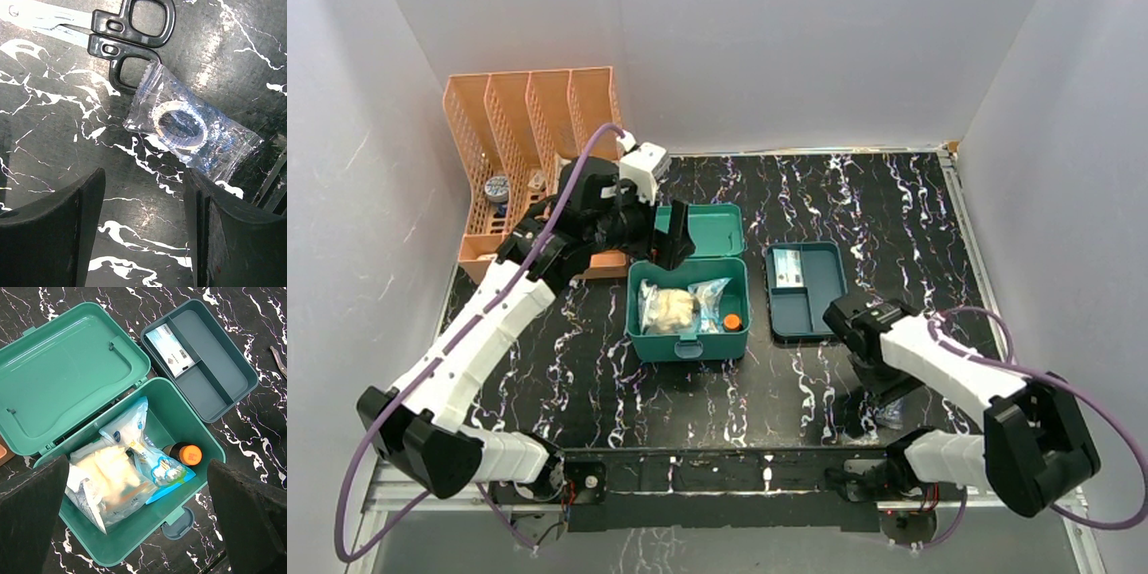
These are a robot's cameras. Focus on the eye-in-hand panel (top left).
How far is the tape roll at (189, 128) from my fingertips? I estimate 1.8 in.
